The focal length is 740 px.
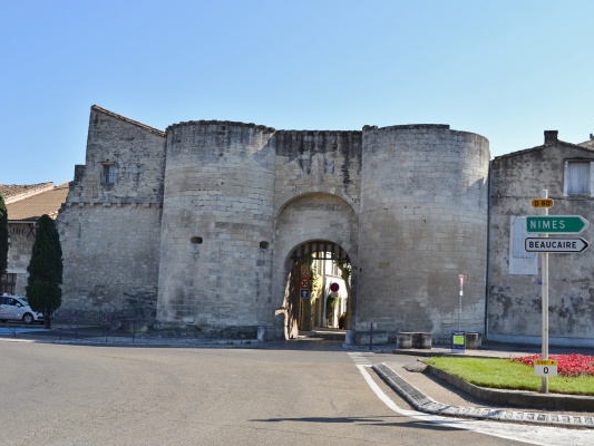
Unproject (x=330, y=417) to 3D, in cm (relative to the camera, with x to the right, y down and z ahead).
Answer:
(45, 262, 1003)

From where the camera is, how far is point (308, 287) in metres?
37.0

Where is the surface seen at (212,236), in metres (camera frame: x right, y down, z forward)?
(-3.36, 0.55, 29.45)

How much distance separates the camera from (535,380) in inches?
507

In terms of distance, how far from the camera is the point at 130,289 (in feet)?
110

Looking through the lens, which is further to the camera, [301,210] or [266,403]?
[301,210]

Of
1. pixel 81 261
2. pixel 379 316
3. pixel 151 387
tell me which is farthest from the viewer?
pixel 81 261

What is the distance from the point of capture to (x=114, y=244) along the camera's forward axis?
34.0 m

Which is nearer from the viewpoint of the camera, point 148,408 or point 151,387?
point 148,408

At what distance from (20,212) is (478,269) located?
937 inches

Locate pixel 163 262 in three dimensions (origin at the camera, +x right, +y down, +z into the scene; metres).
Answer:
(-5.49, 1.62, 30.46)

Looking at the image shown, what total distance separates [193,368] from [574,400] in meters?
8.33

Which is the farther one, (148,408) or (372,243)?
(372,243)

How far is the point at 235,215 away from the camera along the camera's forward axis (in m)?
29.7

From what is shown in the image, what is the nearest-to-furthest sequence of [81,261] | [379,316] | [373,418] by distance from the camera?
[373,418]
[379,316]
[81,261]

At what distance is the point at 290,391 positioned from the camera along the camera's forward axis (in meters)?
12.7

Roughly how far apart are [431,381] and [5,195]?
35.1m

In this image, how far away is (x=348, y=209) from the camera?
3093 centimetres

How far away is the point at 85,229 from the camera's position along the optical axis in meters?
34.6

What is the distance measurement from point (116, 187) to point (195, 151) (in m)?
6.12

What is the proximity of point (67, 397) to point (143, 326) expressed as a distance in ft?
61.7

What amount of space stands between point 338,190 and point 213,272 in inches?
239

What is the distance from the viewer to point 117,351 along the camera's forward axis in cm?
2102
